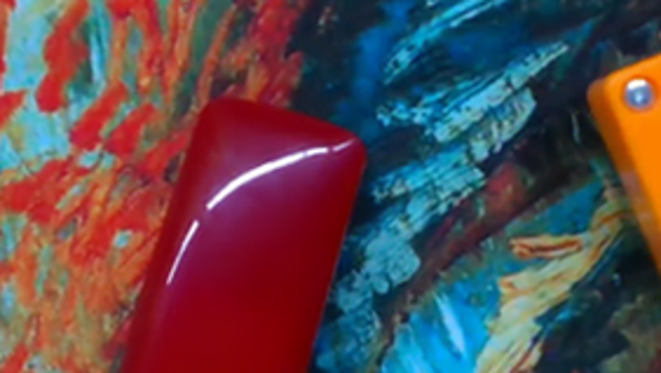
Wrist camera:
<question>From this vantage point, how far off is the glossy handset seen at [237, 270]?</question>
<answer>about 278 mm</answer>
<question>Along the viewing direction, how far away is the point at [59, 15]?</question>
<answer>about 314 mm</answer>
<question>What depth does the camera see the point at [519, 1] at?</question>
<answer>about 299 mm</answer>
